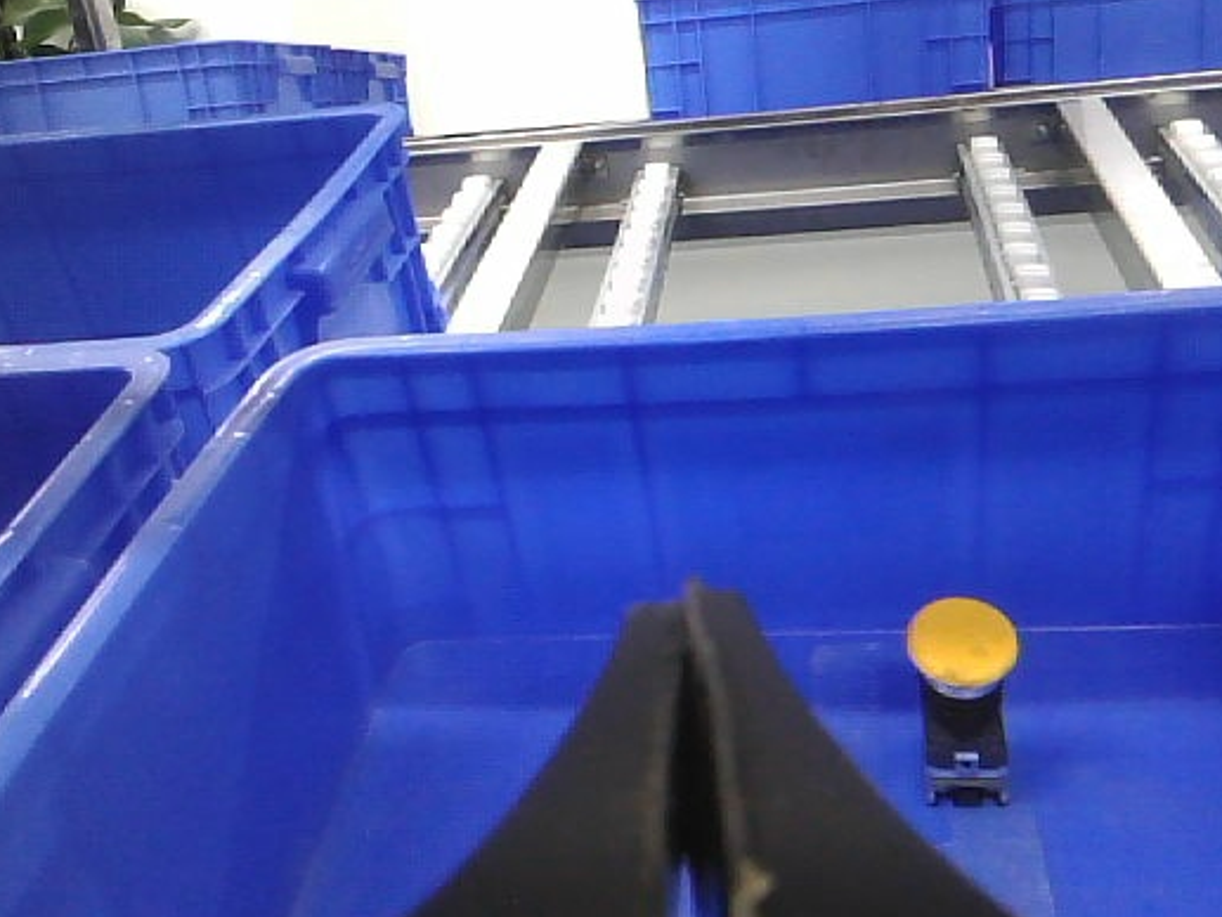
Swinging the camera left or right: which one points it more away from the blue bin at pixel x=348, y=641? right
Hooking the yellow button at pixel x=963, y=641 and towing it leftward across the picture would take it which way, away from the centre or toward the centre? toward the centre
